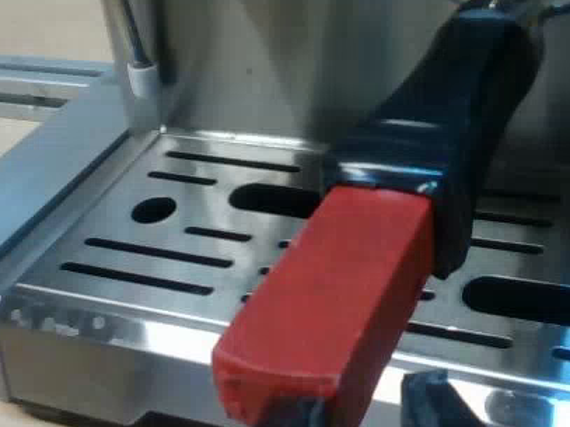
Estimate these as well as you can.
The spot at pixel 261,151 sits 37 cm from the camera.
The camera sees the spot at pixel 518,136 at a depth of 33 cm.
By my estimate, the spot at pixel 231,182 is 36 cm from the camera.
The actual distance between the spot at pixel 231,182 and the spot at pixel 261,151 is close to 2 cm.
The distance from the camera to the spot at pixel 514,388 is 25 cm.
Relative to the camera, the spot at pixel 488,245 sits at a depth of 31 cm.
